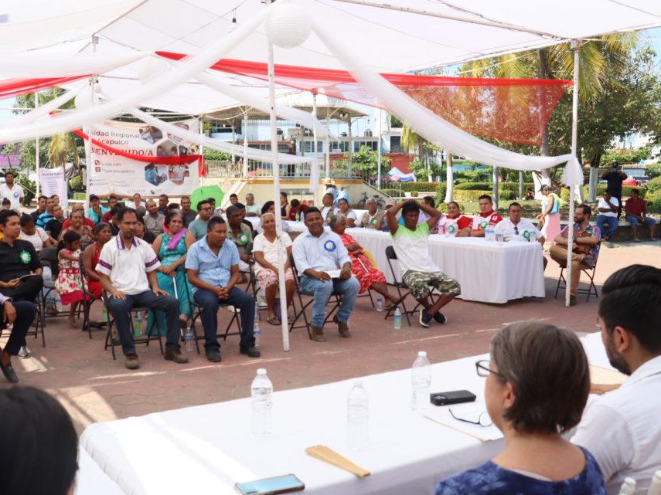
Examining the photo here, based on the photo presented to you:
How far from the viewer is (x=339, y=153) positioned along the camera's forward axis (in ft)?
189

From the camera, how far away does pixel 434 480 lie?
7.30 ft

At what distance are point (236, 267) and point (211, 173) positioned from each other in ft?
83.3

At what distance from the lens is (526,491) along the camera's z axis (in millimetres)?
1477

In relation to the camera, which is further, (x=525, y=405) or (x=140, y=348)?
(x=140, y=348)

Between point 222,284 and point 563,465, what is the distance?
5.19m

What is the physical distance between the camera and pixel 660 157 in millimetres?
31236

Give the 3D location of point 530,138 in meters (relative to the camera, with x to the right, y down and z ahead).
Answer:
(2.34, -1.27, 7.75)

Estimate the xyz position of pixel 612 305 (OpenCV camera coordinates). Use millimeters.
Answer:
(863, 178, 2037)

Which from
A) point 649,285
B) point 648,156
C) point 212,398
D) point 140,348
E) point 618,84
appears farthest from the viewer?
point 648,156

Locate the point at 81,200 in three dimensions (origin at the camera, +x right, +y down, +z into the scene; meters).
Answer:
(-14.10, -2.67, 36.86)

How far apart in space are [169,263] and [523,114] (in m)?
4.31

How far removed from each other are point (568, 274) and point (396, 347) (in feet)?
10.5

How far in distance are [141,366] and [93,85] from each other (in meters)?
4.93

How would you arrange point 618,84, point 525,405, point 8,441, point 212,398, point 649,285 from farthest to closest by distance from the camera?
1. point 618,84
2. point 212,398
3. point 649,285
4. point 525,405
5. point 8,441

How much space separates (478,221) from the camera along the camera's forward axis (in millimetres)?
9820

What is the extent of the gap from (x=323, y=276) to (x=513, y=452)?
5410 millimetres

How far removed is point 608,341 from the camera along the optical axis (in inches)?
81.8

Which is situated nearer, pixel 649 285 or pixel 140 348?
pixel 649 285

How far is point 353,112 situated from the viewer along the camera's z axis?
25048 millimetres

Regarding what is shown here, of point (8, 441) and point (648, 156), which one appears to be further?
point (648, 156)

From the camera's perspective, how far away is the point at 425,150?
50022 mm

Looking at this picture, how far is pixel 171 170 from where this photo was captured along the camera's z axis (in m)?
12.1
